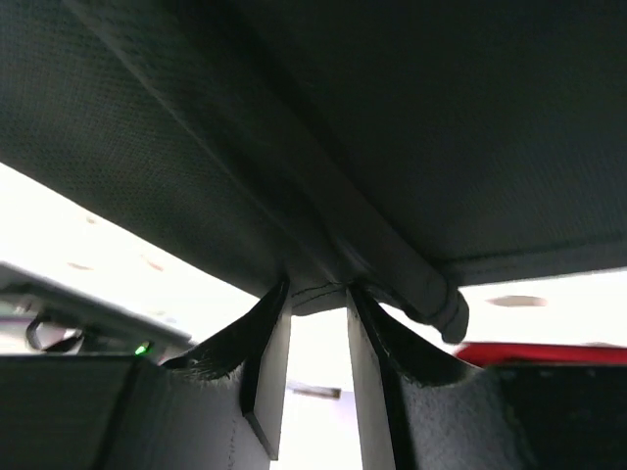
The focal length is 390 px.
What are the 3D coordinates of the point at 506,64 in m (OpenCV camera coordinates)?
(0.033, -0.032, 0.069)

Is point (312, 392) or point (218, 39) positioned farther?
point (312, 392)

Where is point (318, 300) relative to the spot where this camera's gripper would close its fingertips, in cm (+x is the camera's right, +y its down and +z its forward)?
(0.0, 0.6, 1.0)

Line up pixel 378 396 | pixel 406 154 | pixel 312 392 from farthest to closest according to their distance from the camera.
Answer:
pixel 312 392 > pixel 406 154 > pixel 378 396

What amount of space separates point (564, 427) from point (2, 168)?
15.5 centimetres

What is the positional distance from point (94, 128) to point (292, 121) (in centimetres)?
5.7

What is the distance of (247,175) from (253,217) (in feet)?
0.076

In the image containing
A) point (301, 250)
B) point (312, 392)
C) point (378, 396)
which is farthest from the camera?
point (312, 392)

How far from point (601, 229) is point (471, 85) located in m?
0.053

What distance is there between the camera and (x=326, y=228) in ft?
0.372

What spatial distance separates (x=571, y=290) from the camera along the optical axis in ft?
0.394

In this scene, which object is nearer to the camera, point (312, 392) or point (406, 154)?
point (406, 154)

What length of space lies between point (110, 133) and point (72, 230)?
7.5 cm

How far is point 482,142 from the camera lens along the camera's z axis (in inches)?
3.30

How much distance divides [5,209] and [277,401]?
0.445 ft

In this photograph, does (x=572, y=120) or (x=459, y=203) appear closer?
(x=572, y=120)

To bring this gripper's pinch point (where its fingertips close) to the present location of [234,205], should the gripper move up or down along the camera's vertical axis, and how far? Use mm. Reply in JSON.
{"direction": "up", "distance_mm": 29}

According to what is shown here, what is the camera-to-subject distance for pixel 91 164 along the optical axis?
115 millimetres

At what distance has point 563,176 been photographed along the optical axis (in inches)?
3.38

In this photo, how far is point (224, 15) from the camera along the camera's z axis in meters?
0.075

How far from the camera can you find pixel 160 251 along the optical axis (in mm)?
160

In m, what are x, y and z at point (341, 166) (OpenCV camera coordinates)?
(0.005, -0.019, 0.100)

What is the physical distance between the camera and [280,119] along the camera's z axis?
0.294 ft

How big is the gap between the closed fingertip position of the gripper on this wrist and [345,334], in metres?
0.085

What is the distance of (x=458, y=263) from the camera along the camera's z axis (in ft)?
0.390

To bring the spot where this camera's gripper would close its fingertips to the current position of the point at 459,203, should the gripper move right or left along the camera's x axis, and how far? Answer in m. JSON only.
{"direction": "right", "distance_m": 0.038}

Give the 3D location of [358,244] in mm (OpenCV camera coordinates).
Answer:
(11, 1, 113)
